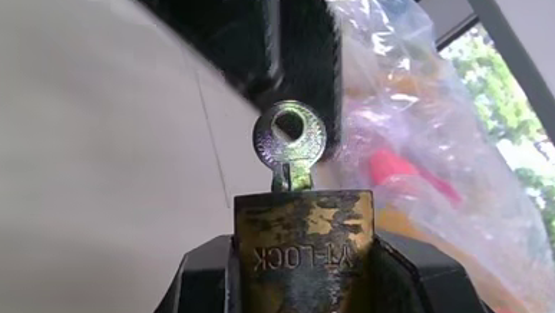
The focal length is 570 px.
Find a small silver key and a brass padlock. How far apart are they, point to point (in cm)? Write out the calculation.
Small silver key: pixel (288, 142), depth ≈ 10.0 cm
Brass padlock: pixel (304, 257), depth ≈ 9.3 cm
Offset across the image ≈ 2.0 cm
Depth offset = 10.0 - 9.3 = 0.7 cm
Total distance = √(offset across the image² + depth offset²) = √(2.0² + 0.7²) = 2.1 cm
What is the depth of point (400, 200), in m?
0.412
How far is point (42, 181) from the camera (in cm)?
26.2
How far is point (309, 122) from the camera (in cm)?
9.8
